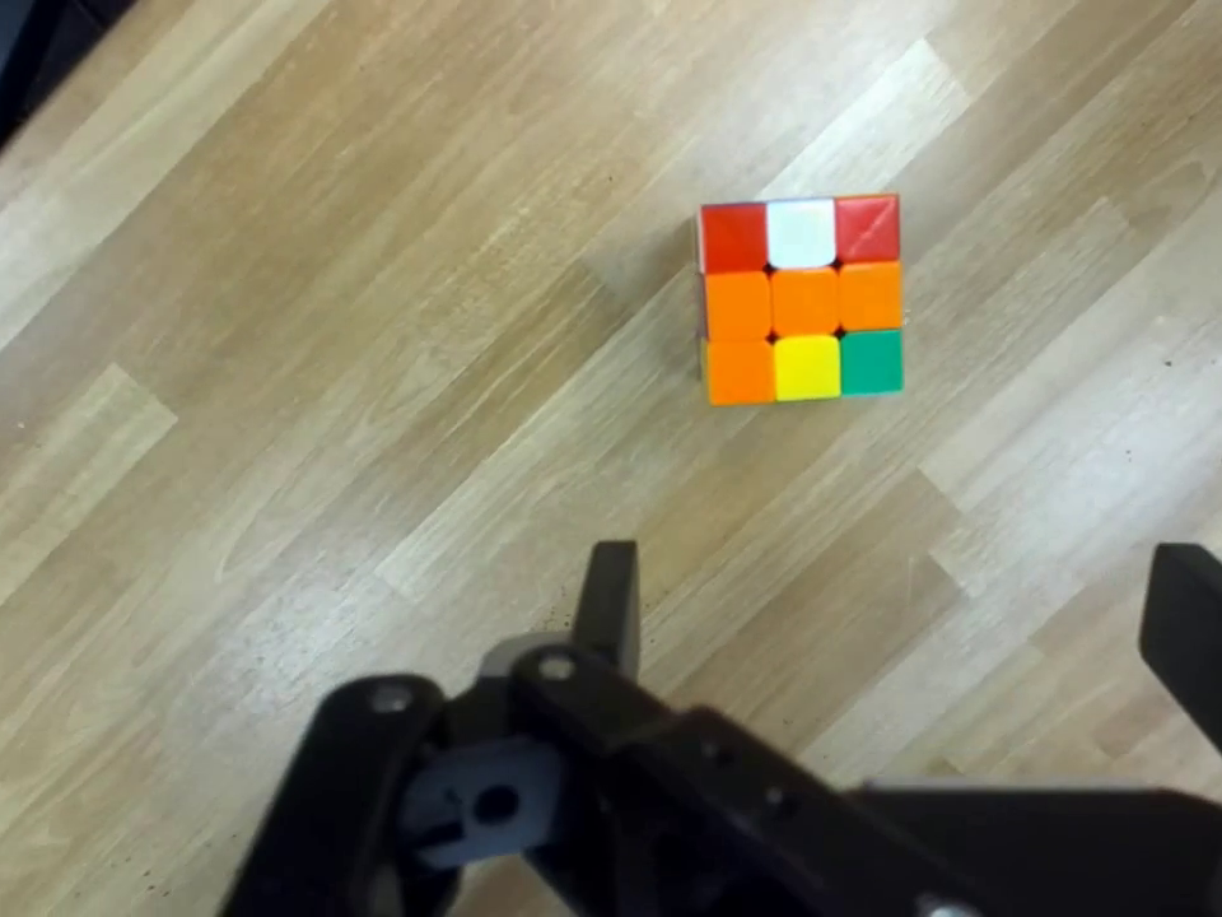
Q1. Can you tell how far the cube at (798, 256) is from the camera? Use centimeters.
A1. It's about 25.8 centimeters away.

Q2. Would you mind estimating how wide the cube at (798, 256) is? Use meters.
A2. My estimate is 0.056 meters.

